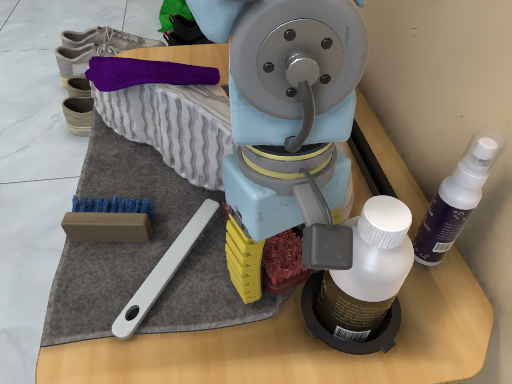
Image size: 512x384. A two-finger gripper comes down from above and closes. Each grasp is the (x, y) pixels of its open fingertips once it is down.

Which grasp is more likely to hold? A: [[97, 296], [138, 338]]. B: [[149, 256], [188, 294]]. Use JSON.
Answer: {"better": "B", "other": "off_balance"}

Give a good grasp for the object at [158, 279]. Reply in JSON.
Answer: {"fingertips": [[155, 259], [190, 277]]}

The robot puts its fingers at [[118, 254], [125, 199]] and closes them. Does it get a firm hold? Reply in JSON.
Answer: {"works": true}

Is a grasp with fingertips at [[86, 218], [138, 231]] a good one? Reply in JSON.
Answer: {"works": false, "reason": "too_narrow"}

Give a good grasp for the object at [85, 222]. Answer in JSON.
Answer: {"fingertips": [[109, 197], [117, 257]]}

